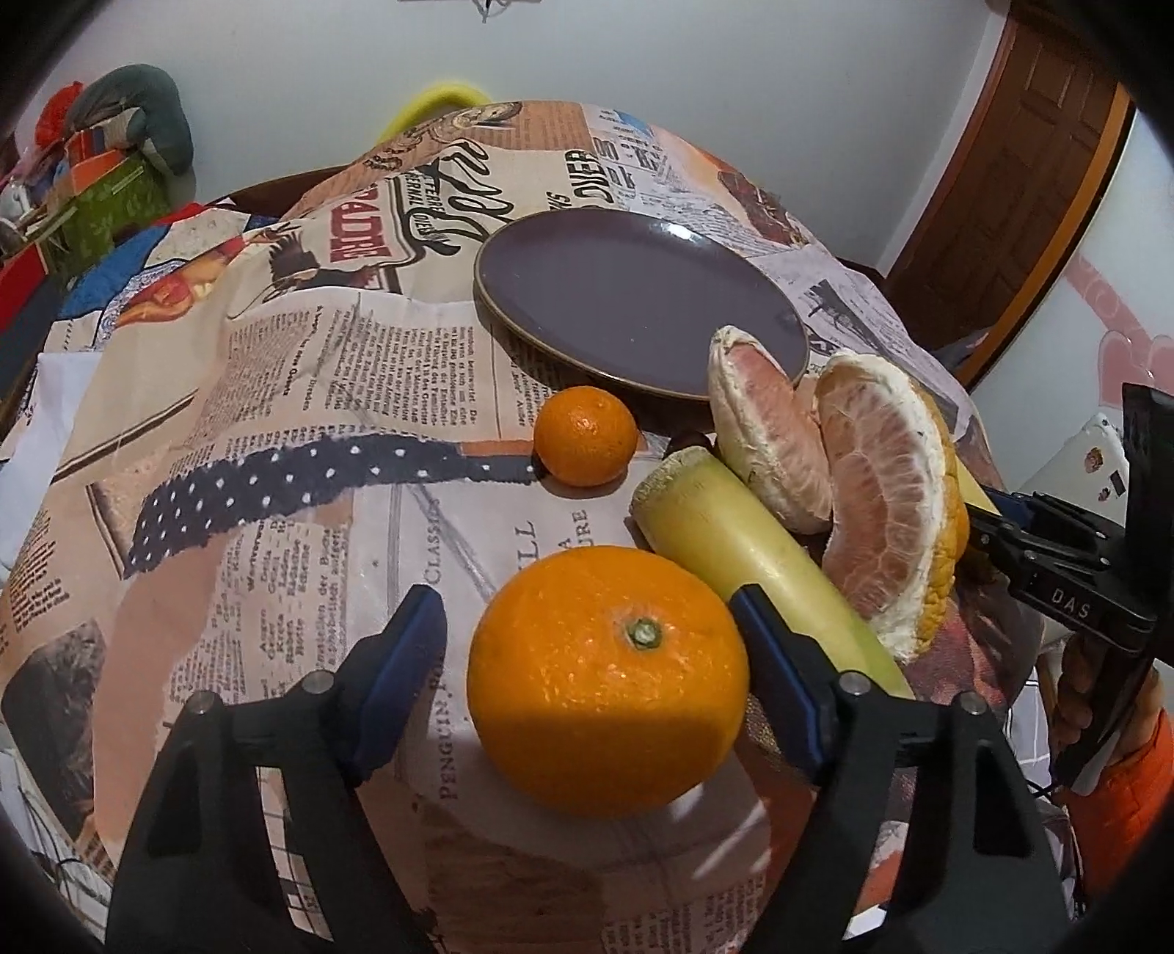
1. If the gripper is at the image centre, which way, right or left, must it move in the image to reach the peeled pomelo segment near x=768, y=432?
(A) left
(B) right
(B)
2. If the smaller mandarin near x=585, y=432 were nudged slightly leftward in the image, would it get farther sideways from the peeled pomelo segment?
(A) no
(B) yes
(B)
